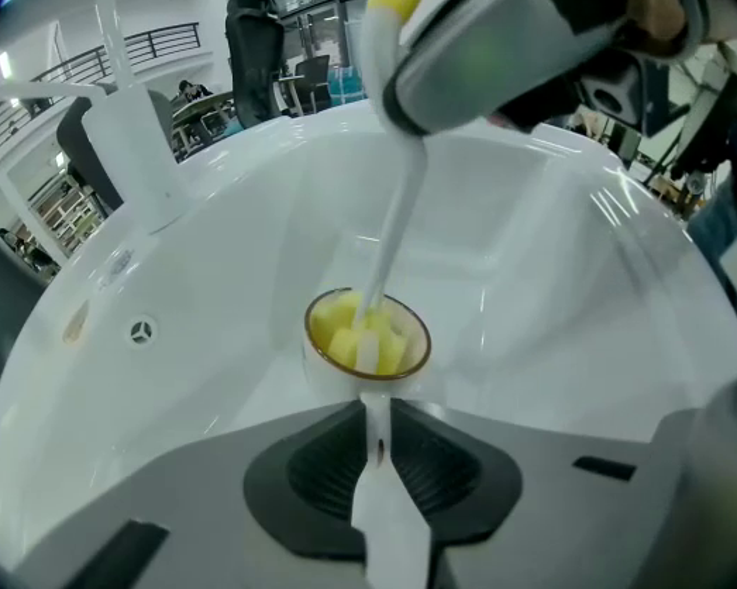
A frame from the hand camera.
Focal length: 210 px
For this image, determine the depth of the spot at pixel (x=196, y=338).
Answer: 15.6 centimeters
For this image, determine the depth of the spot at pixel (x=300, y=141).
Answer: 22.8 centimeters
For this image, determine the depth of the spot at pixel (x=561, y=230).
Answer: 15.5 centimeters
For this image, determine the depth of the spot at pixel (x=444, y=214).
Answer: 24.8 centimeters
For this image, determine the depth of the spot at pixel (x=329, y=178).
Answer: 26.5 centimeters
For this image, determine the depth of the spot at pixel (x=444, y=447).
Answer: 6.3 centimeters
